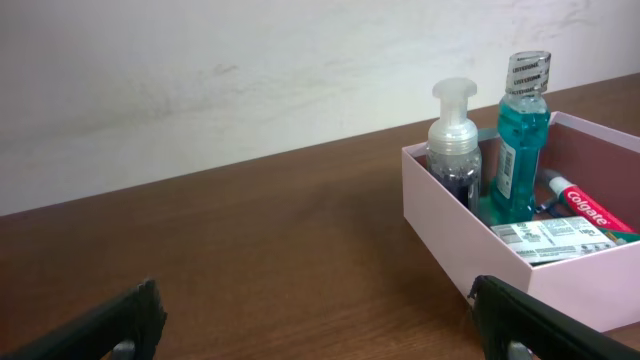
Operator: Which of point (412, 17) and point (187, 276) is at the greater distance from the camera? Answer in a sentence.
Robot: Point (412, 17) is the farther one.
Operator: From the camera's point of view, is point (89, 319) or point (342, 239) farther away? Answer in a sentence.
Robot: The farther one is point (342, 239).
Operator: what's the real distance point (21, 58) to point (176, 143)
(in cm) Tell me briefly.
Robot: Around 25.1 cm, point to point.
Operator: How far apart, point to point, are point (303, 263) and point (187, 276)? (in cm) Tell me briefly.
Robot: Close to 13.5 cm.
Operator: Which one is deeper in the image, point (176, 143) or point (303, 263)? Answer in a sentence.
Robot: Point (176, 143) is more distant.
